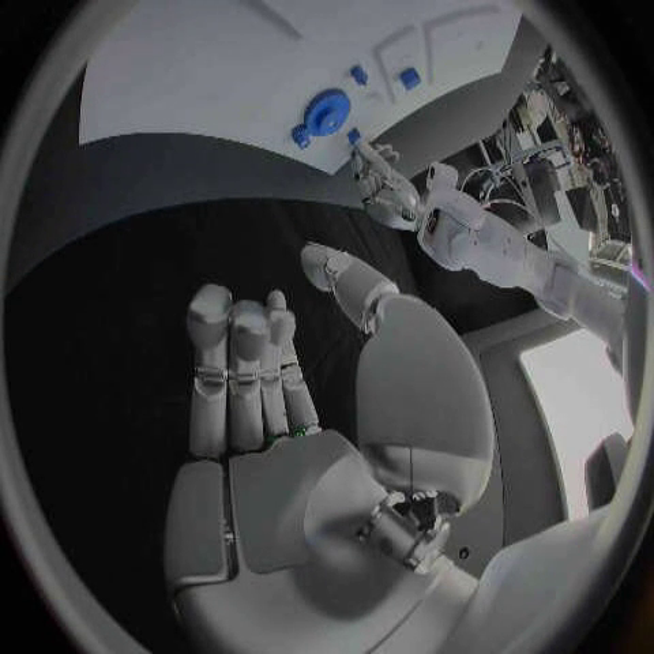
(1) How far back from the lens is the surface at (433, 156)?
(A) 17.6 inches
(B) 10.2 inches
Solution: (A) 17.6 inches
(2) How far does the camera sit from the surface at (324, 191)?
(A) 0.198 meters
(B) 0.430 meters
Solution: (B) 0.430 meters
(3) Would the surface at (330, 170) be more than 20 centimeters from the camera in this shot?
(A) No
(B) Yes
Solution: (B) Yes
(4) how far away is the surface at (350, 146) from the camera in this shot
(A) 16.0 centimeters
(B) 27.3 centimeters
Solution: (B) 27.3 centimeters
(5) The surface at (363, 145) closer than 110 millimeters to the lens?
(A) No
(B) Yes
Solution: (A) No
